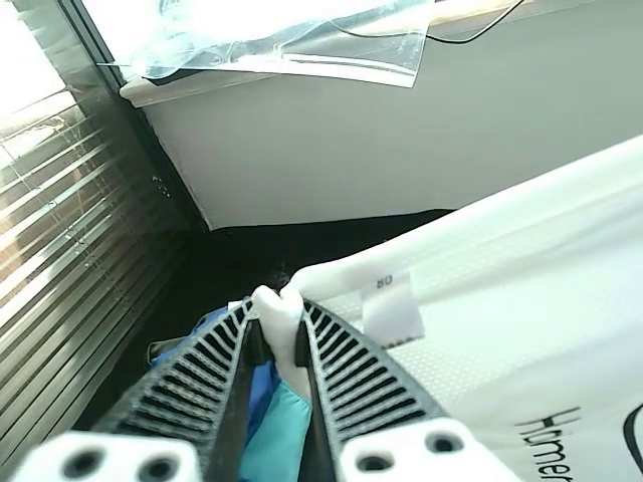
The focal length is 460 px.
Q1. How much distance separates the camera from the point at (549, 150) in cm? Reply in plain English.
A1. 53.1 centimeters or so.

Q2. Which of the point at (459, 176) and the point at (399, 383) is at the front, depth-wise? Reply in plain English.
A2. Should be the point at (399, 383).

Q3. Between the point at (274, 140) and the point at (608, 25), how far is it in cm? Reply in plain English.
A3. About 40.5 centimeters, straight-line.

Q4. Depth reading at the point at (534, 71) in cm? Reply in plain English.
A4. 48.2 centimeters from the camera.

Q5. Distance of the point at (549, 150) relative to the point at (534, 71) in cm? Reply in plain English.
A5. That's roughly 9.7 centimeters.

